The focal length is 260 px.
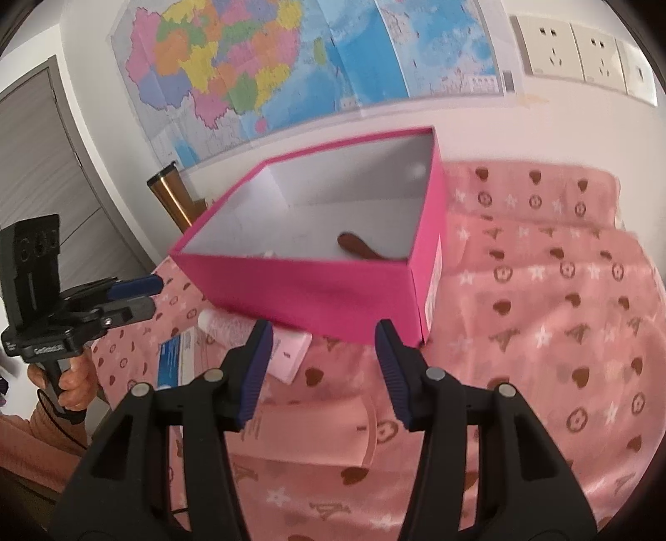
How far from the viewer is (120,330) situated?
37.7cm

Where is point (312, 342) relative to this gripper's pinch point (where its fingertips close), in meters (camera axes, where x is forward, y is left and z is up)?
(0.112, 0.012, -0.042)

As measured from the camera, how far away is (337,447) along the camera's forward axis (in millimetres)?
149

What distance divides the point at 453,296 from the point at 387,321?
0.460 feet

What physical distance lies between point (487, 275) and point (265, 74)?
17.12 inches

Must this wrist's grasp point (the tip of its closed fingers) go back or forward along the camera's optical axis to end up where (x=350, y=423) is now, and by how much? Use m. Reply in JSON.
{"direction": "forward", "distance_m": 0.034}

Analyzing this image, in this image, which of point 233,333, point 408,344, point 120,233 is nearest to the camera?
point 408,344

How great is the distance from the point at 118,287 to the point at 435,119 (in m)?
0.41

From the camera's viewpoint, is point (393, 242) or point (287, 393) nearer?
point (287, 393)

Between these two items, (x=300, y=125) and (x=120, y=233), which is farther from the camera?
(x=120, y=233)

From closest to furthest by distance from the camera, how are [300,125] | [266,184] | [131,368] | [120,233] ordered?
[131,368]
[300,125]
[266,184]
[120,233]

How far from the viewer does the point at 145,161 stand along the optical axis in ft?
2.38

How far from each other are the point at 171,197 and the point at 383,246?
48.6 cm

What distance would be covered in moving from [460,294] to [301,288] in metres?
0.15

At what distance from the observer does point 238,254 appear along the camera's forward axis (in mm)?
386

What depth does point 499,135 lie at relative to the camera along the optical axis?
249mm

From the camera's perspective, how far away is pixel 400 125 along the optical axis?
0.32 metres

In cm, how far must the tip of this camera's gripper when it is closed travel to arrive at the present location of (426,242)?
8.8

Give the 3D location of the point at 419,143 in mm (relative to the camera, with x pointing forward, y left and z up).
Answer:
(288, -123, 151)

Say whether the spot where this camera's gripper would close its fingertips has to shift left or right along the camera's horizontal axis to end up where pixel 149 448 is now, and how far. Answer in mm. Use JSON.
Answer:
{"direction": "left", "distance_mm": 48}

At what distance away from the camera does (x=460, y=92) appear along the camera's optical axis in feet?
0.79

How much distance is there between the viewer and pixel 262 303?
0.24 meters

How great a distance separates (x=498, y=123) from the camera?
0.785 ft

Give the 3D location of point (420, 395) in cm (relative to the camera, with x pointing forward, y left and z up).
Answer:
(6.9, -3.1, -4.3)

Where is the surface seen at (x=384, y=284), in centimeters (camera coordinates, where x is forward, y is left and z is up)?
(14.5, -3.6, -1.3)

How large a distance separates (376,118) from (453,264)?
23.4cm

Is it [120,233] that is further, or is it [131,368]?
[120,233]
